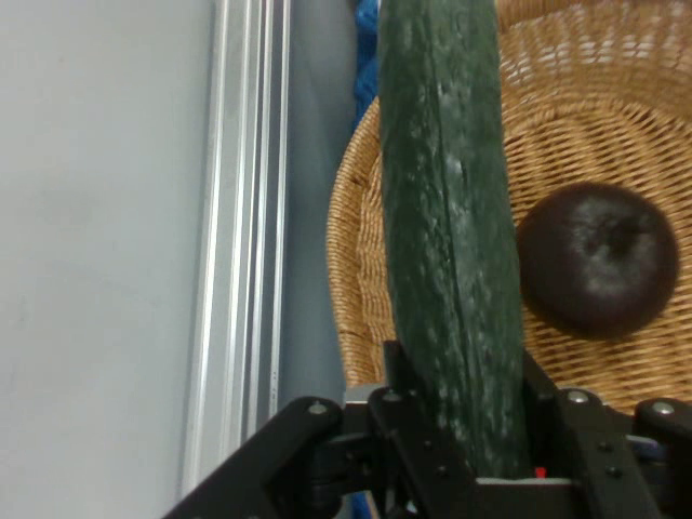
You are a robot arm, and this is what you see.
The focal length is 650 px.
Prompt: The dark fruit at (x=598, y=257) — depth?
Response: Roughly 320 millimetres.

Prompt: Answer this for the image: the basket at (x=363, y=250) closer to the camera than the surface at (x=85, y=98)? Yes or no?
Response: Yes.

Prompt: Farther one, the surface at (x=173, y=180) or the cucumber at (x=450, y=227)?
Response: The surface at (x=173, y=180).

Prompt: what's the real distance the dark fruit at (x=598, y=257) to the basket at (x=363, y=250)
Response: Roughly 140 millimetres.

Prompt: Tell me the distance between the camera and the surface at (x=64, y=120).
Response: Roughly 493 millimetres.

